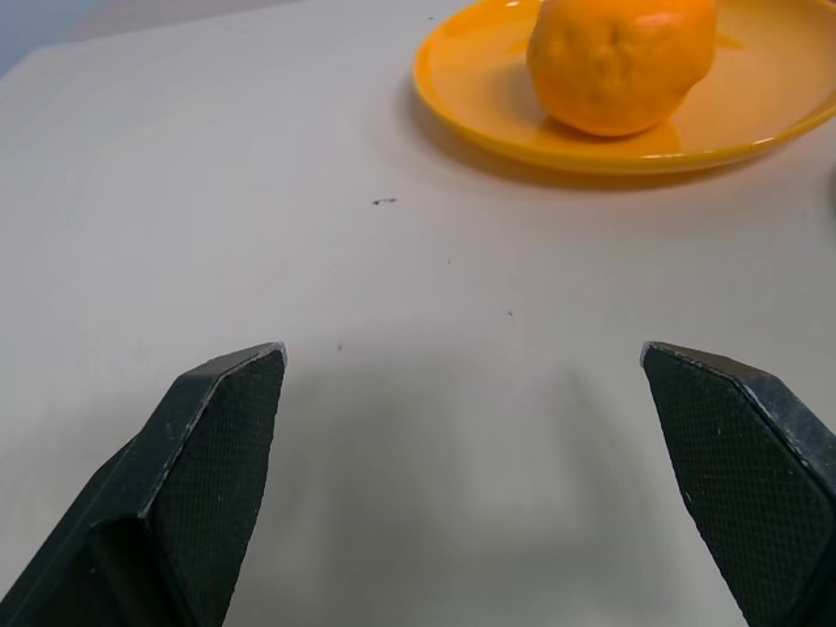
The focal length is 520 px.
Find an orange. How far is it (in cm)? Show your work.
Location: (614, 64)
Edges: (529, 67), (708, 67)
Size in the image = 708 - 529 = 179 px
Actual size ≈ 6.7 cm
Depth = focal length · actual size / size in the image = 520 · 6.7 / 179 = 19.5 cm
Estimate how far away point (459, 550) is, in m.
0.116
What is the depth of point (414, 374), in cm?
15.0
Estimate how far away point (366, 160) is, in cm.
23.8
